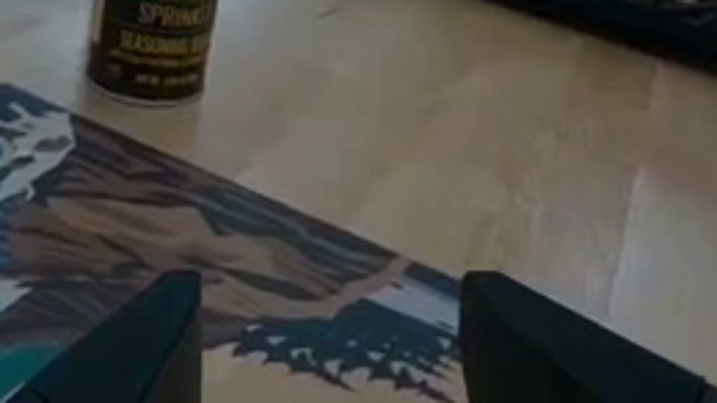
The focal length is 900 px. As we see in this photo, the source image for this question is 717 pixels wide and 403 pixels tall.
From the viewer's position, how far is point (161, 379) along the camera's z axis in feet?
0.252

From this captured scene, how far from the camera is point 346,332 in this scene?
24.8cm

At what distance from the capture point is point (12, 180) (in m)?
0.264

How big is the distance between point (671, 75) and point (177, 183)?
0.343 meters

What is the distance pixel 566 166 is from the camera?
0.391 m

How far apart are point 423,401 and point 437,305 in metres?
0.045

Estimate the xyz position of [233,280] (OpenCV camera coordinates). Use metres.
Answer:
(-0.036, 0.022, 0.253)

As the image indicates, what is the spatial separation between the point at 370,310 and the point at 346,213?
0.198 ft

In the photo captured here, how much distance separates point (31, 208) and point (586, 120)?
0.281m

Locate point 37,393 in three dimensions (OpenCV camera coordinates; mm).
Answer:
(-26, 16, 71)

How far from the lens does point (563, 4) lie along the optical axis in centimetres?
56.3

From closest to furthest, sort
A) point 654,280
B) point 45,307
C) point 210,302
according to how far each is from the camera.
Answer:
point 45,307 < point 210,302 < point 654,280

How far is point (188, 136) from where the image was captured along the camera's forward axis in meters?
0.334

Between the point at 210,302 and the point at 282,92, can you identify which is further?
the point at 282,92

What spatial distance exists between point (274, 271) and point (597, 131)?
0.224 metres

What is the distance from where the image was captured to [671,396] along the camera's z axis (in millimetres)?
77

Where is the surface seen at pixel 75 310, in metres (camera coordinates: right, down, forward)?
(-0.072, 0.028, 0.220)

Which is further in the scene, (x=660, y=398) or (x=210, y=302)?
(x=210, y=302)

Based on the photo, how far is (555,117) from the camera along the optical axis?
43.7 centimetres

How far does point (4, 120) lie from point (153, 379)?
24.8cm

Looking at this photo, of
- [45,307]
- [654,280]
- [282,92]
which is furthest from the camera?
[282,92]

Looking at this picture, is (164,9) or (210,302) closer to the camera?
(210,302)

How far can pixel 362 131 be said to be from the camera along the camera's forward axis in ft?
1.223
